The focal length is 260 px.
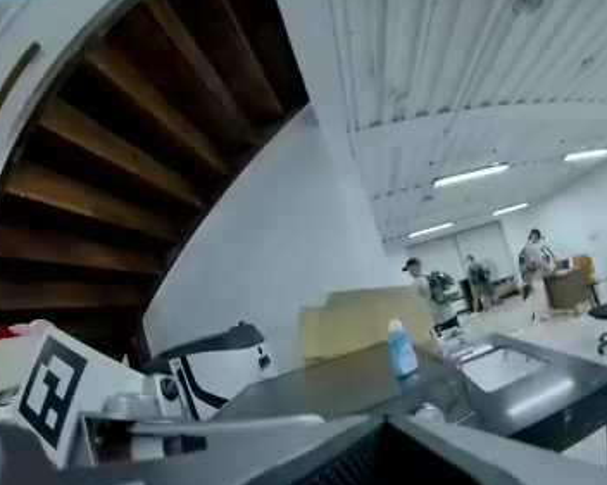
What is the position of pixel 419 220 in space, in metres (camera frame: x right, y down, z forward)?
(2.034, -0.451, 4.331)

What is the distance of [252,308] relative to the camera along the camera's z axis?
1.652m

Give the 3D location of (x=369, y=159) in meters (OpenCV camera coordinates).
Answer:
(0.714, -0.963, 2.897)

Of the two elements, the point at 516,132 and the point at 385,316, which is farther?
the point at 516,132

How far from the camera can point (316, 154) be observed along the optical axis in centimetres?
180.1

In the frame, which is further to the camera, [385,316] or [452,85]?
[452,85]

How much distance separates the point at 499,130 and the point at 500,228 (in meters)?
2.700

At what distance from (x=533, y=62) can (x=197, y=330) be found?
3391 millimetres

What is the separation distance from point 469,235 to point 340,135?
3.746m

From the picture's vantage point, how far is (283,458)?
6.2 centimetres

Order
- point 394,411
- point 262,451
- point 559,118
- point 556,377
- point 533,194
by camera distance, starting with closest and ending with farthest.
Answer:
point 262,451 → point 394,411 → point 556,377 → point 559,118 → point 533,194

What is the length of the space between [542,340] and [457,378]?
3434 millimetres

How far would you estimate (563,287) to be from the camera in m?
2.527

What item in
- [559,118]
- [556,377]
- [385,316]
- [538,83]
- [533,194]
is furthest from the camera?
[533,194]

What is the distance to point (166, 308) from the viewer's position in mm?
1773

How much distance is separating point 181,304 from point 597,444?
281.9 cm

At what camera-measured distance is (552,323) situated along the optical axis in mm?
2520

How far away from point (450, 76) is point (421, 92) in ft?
0.920

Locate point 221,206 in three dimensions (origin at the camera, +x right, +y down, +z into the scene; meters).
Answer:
(-0.549, -0.244, 1.825)

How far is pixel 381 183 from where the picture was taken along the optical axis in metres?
3.526

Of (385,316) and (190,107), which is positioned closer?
(385,316)

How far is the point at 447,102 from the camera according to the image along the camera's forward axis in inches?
82.36

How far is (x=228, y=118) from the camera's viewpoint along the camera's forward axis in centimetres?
153.7
